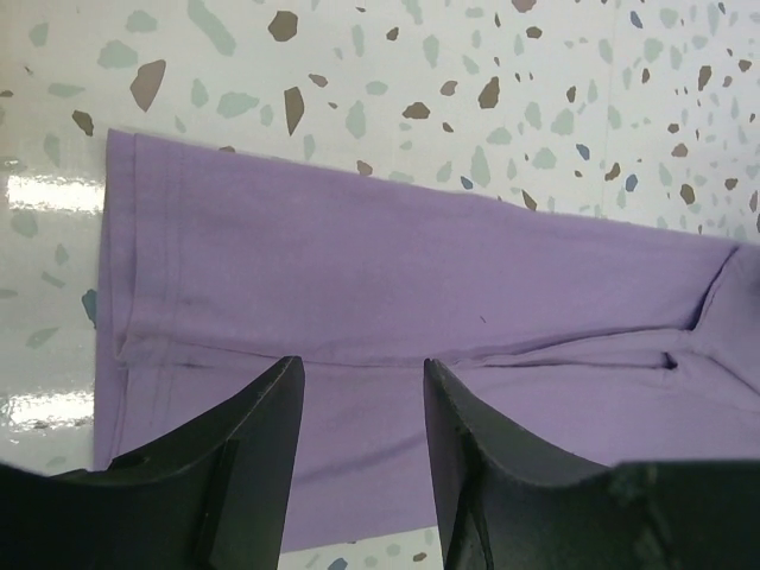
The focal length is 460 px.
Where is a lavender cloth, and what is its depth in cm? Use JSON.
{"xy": [610, 335], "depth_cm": 37.1}
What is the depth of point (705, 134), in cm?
40.5
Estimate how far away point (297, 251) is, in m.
0.268
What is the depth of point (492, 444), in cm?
7.9
